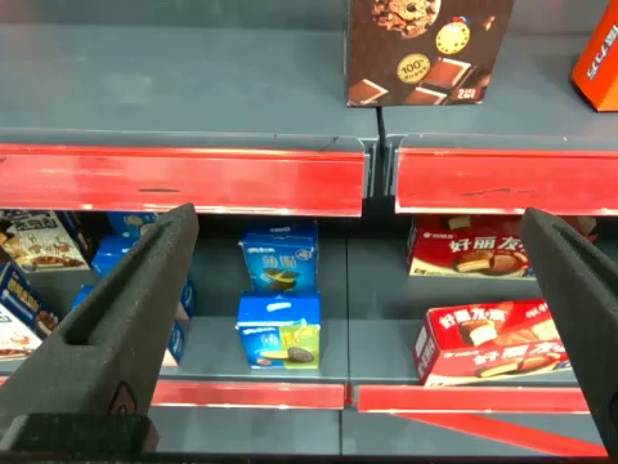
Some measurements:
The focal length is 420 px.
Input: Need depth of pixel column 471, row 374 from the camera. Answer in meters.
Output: 0.540 m
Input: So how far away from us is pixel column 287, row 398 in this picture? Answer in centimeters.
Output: 58.9 cm
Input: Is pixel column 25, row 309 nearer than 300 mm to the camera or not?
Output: no
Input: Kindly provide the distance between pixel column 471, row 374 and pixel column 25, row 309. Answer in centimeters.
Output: 57.2 cm
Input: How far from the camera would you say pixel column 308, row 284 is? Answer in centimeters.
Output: 60.9 cm
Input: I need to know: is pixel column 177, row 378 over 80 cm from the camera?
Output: no
